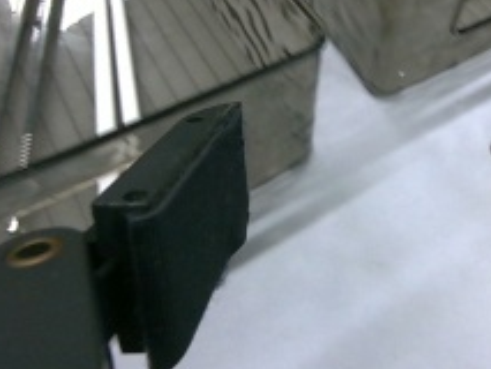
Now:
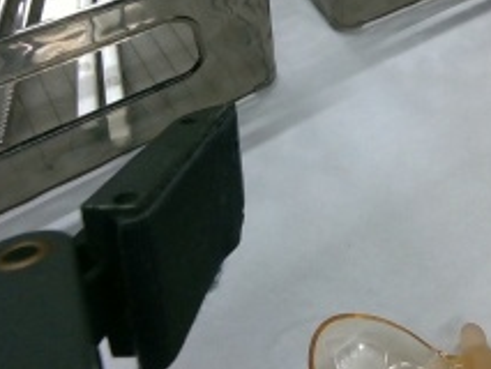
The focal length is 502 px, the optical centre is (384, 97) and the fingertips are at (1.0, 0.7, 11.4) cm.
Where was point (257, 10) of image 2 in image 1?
[305, 99]
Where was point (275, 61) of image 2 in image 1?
[313, 136]
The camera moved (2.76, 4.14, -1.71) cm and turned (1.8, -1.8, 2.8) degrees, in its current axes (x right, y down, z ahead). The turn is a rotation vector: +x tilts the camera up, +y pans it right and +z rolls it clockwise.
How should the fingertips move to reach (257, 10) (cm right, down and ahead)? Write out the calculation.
Match in image 1: (305, 99)
Lens distortion: small
With the camera's turn undone = (305, 99) rotated by (-1.8, 1.8, -2.8) degrees = (322, 118)
Parallax in y = 118 - 10 = 108 px
Pixels from centre = 118 - 97 = 21 px
Depth = (focal length · move down - pixels from centre · move ahead) / parallax = (502 · 4.14 - 21 · (-1.71)) / 108 = (2078.28 - (-35.91)) / 108 = 2114.19 / 108 = 19.6 cm
Right of the camera = (x - centre x) · depth / focal length = (257 - 384) · 19.6 / 502 = -5.0 cm
Down from the camera = (y - centre y) · depth / focal length = (10 - 97) · 19.6 / 502 = -3.4 cm
Offset = (right, down, depth) - fingertips = (-5.0, -3.4, 19.6) - (1.0, 0.7, 11.4) = (-6.0, -4.1, 8.2) cm
Between the fingers? no
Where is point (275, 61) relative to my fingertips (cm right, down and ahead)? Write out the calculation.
Match in image 1: (313, 136)
Lens distortion: small
With the camera's turn undone = (313, 136) rotated by (-1.8, 1.8, -2.8) degrees = (331, 155)
Parallax in y = 155 - 61 = 94 px
Pixels from centre = 155 - 97 = 58 px
Depth = (focal length · move down - pixels from centre · move ahead) / parallax = (502 · 4.14 - 58 · (-1.71)) / 94 = (2078.28 - (-99.18)) / 94 = 2177.46 / 94 = 23.2 cm
Right of the camera = (x - centre x) · depth / focal length = (275 - 384) · 23.2 / 502 = -5.0 cm
Down from the camera = (y - centre y) · depth / focal length = (61 - 97) · 23.2 / 502 = -1.7 cm
Offset = (right, down, depth) - fingertips = (-5.0, -1.7, 23.2) - (1.0, 0.7, 11.4) = (-6.0, -2.4, 11.8) cm
Between the fingers? no
